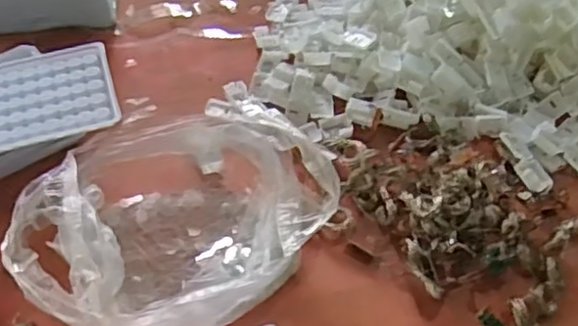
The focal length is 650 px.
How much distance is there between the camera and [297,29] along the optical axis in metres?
0.605

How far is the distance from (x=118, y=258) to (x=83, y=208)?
3.9 centimetres

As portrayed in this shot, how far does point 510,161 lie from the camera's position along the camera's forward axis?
526mm

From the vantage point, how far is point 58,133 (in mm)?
459

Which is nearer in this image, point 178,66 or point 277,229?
point 277,229

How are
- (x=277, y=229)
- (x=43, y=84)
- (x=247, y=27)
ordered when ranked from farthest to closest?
(x=247, y=27) > (x=43, y=84) > (x=277, y=229)

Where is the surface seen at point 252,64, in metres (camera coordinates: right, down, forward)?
(-0.033, -0.090, 0.592)

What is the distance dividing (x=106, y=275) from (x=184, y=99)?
0.687 feet

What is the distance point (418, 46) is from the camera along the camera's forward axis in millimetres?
569

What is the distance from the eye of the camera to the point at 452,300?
448 mm

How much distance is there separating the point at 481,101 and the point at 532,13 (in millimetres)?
88

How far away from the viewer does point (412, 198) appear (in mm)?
468

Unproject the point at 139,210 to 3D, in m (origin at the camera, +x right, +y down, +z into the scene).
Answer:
(-0.110, 0.035, 0.477)

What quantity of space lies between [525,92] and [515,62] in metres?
0.028

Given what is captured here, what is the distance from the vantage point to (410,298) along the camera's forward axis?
0.446 metres

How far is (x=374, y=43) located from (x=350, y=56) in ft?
0.079

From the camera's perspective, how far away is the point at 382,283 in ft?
1.490

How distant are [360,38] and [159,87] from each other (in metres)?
0.182

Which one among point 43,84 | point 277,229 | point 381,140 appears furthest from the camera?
point 381,140

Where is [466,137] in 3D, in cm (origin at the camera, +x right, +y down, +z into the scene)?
(14.8, -2.1, 54.7)

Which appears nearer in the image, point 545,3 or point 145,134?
point 145,134

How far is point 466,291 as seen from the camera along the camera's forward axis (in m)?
0.453

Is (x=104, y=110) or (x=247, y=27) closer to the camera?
(x=104, y=110)
